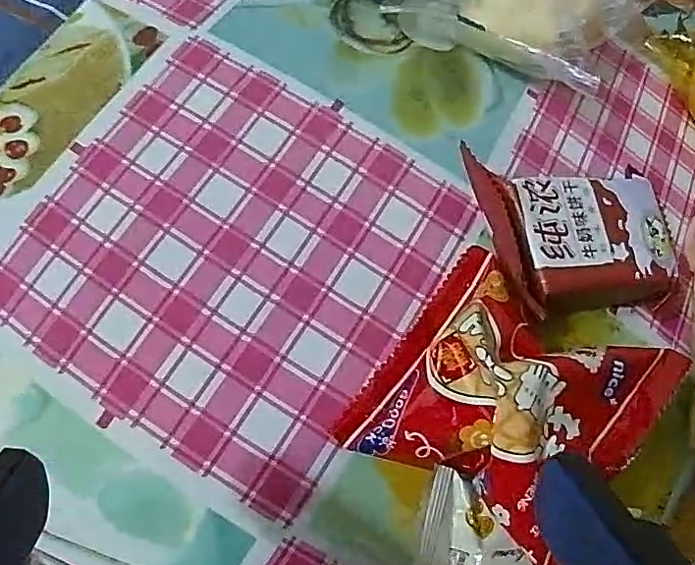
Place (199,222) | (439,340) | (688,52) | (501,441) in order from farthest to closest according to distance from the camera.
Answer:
1. (688,52)
2. (199,222)
3. (439,340)
4. (501,441)

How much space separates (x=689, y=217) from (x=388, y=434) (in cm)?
16.4

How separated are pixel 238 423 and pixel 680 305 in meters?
0.17

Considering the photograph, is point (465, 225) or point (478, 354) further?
point (465, 225)

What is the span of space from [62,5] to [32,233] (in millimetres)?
100

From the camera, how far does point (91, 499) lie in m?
0.15

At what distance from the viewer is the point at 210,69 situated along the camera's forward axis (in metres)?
0.20

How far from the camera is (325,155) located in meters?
0.20

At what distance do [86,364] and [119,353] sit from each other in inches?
0.41

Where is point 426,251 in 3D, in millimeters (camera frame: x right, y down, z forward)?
(26, -10, 195)

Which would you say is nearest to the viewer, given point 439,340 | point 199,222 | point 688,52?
point 439,340

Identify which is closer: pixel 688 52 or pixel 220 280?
pixel 220 280

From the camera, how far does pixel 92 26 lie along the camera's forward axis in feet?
0.65

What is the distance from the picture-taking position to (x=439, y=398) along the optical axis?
155 mm

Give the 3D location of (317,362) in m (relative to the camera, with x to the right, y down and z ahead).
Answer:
(-0.009, 0.023, 0.177)

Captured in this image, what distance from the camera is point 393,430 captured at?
0.16 meters

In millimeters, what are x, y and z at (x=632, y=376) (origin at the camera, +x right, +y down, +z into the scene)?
(77, 25, 147)

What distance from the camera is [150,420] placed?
16.2 cm

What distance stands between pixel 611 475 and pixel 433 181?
0.365 ft

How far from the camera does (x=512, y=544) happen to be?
151 millimetres

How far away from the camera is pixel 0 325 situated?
16.1cm

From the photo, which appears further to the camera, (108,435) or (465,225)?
(465,225)

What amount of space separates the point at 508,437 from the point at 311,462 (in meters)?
0.06
